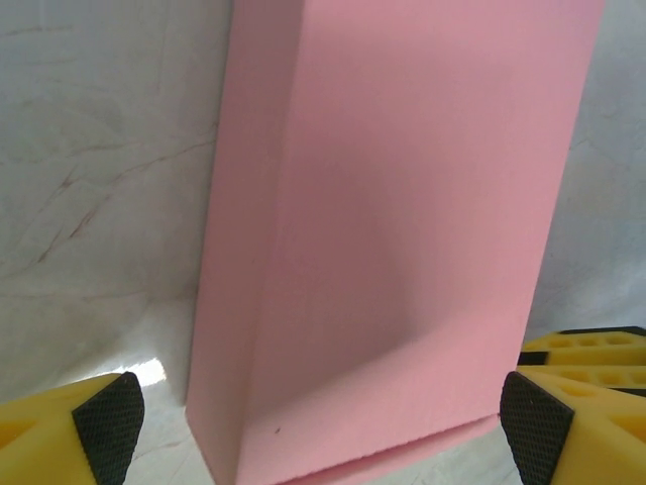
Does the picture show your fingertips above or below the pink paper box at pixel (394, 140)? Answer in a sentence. In the picture, the fingertips are below the pink paper box at pixel (394, 140).
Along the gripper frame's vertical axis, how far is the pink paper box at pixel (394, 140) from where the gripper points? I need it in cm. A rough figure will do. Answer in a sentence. The TCP, moving up or down in the gripper's frame to center on the pink paper box at pixel (394, 140), needs to go 5 centimetres up.
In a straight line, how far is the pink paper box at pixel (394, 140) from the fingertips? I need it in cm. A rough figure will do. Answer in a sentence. Measured from the fingertips, the pink paper box at pixel (394, 140) is 6 centimetres away.
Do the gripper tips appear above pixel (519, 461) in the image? Yes.
